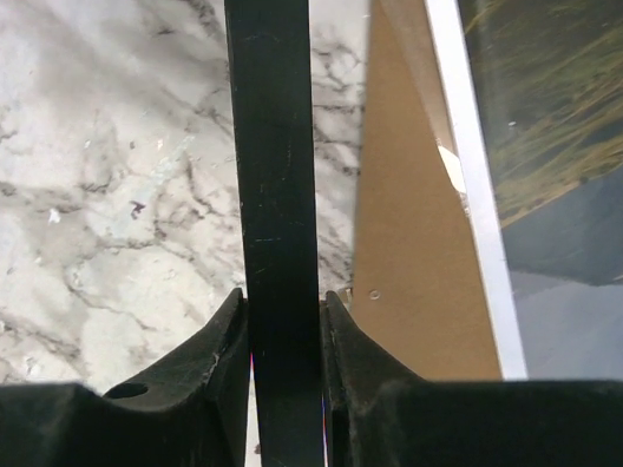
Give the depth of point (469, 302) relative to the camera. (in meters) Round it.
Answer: Maybe 0.23 m.
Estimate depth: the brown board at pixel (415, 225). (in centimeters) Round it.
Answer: Depth: 22 cm.
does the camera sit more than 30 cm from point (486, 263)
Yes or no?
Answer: No.
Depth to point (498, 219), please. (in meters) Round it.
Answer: Roughly 0.21 m from the viewpoint.
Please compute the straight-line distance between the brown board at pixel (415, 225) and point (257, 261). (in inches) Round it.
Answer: ~4 in
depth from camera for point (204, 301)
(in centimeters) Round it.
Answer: Roughly 24 cm.
